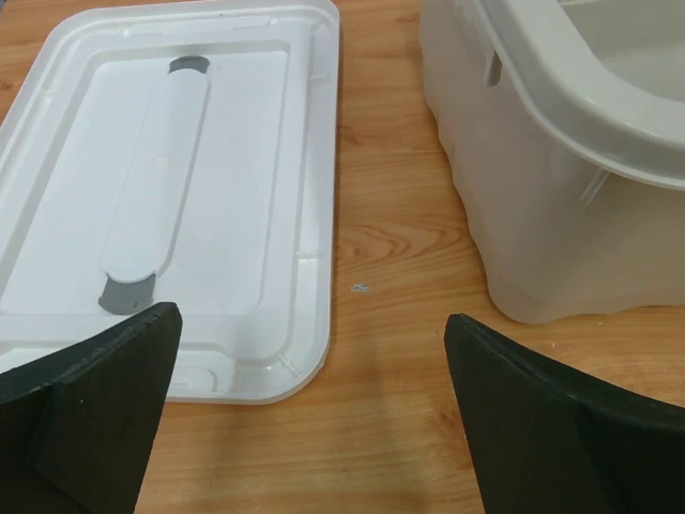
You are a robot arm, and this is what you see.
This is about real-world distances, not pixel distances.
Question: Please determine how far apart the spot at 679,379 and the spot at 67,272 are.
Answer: A string stretched from the spot at 679,379 to the spot at 67,272 would measure 30.2 cm.

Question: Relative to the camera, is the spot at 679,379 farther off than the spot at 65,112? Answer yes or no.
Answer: no

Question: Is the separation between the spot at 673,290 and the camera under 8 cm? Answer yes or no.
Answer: no

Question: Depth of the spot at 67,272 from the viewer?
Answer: The picture puts the spot at 67,272 at a depth of 24.4 cm.

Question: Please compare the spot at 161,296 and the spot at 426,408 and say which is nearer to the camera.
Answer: Comparing the spot at 161,296 and the spot at 426,408, the smaller distance from the camera belongs to the spot at 426,408.

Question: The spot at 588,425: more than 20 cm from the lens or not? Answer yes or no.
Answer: no

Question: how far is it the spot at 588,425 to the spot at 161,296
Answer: As the crow flies, the spot at 588,425 to the spot at 161,296 is 20.8 cm.

